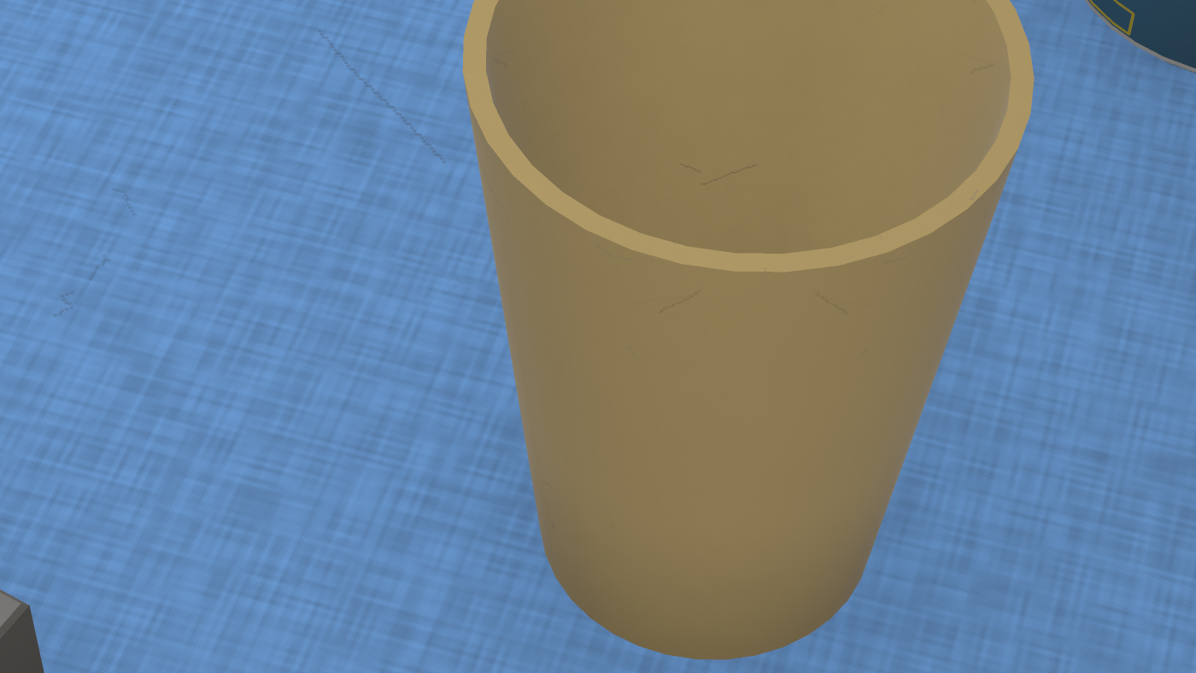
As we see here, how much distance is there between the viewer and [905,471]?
468 mm

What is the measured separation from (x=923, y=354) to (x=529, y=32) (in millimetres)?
69

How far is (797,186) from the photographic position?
17.29 inches

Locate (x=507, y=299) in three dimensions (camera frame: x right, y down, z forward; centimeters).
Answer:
(-1.2, -0.5, 40.1)

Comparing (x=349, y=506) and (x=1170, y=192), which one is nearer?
(x=349, y=506)

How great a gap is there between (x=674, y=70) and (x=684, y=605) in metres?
0.078

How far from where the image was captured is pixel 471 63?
1.247 feet

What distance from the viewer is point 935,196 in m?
0.415

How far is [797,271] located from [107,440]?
15.2 cm

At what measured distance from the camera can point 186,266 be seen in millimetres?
492

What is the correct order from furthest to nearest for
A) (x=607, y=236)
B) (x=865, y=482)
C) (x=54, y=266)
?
(x=54, y=266)
(x=865, y=482)
(x=607, y=236)

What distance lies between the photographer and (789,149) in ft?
1.426

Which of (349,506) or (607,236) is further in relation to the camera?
(349,506)

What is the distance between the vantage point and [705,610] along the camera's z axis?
43.1 cm

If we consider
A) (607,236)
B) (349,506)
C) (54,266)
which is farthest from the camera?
(54,266)

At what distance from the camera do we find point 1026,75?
38.1cm

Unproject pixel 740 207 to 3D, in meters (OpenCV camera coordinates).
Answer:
(0.022, -0.020, 0.445)

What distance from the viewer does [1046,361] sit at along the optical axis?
0.483 m

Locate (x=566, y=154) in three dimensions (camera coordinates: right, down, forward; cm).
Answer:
(-0.4, -2.6, 42.3)

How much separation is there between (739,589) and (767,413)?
0.157ft

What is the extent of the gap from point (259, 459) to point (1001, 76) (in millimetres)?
144

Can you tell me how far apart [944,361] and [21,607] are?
15.8 cm

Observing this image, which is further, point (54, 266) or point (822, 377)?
point (54, 266)
